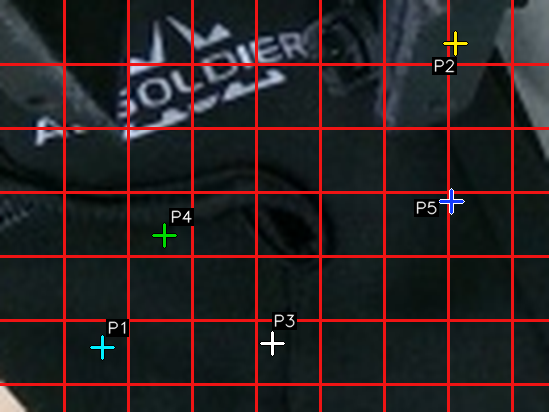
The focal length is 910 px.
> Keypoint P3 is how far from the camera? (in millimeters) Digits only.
150
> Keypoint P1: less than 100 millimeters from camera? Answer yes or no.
no
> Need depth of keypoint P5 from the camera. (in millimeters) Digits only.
137
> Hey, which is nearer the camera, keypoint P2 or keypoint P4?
keypoint P2
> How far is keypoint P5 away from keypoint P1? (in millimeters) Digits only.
63
